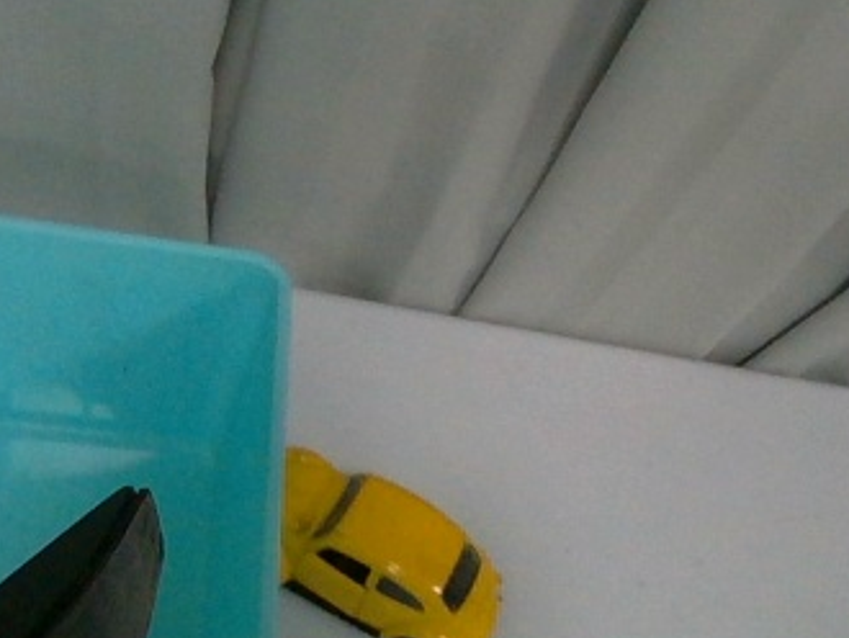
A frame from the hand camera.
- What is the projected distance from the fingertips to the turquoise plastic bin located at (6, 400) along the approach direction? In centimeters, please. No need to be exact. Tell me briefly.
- Estimated 21 centimeters.
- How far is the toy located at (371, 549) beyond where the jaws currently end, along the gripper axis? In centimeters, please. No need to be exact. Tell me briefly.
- 17 centimeters or so.
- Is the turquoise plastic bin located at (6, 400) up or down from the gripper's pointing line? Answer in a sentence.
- Go down.
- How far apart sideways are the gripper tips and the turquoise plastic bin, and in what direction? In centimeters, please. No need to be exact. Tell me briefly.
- Close to 17 centimeters to the left.
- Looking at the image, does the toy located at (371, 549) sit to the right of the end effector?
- No.
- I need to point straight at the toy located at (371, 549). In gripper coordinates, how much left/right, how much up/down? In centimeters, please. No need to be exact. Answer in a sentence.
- You'd move 4 centimeters to the left and 18 centimeters down.
